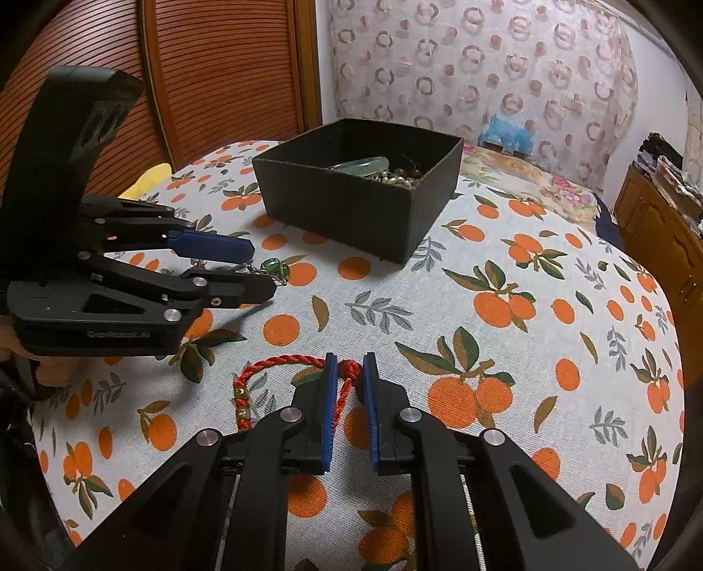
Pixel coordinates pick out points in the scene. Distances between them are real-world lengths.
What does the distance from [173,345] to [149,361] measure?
0.258 ft

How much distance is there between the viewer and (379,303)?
6.12 inches

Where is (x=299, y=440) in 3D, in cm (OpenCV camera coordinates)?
(-1.5, 4.2, 7.1)

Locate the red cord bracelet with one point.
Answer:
(281, 364)

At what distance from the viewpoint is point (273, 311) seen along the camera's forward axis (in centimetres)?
15.6

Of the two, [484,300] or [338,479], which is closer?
[338,479]

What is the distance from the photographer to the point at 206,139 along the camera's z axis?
2.517ft

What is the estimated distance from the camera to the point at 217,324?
0.496 feet

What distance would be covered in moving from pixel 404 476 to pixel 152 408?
13.8cm

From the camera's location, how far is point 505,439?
6.2 cm

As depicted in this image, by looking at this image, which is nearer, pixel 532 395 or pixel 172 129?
pixel 532 395

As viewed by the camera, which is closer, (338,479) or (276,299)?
(338,479)

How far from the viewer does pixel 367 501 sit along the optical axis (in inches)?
3.51

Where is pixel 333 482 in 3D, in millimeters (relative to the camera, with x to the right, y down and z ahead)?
(-7, 79, 96)

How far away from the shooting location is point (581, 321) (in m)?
0.14

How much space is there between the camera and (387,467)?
0.07 meters

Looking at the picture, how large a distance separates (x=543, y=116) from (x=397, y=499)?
2126 millimetres

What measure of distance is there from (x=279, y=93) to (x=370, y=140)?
1101mm
